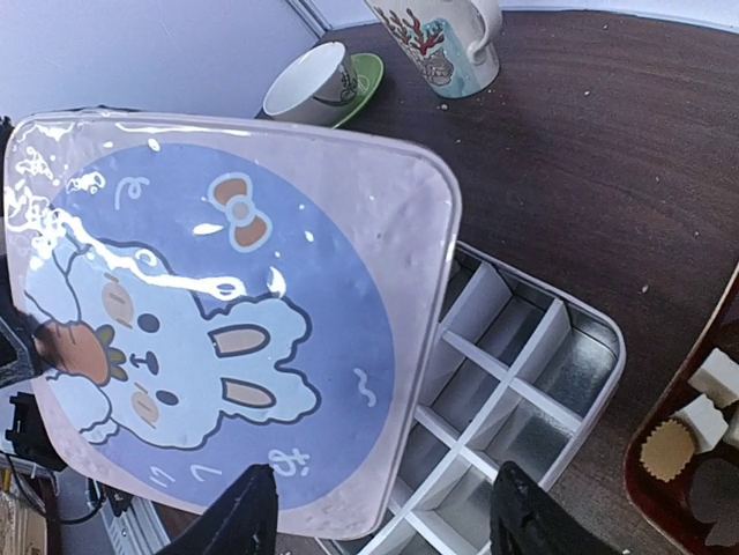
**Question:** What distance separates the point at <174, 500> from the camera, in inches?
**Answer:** 6.0

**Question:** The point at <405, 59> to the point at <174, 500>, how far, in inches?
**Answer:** 19.1

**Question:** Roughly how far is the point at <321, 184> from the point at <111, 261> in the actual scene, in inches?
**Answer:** 3.2

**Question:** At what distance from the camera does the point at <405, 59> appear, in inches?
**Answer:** 16.9

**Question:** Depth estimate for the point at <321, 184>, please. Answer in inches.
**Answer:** 4.4

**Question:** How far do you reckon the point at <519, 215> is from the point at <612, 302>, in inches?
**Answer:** 3.7

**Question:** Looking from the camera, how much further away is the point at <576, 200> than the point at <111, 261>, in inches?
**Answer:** 5.0

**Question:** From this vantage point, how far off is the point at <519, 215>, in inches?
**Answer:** 10.4

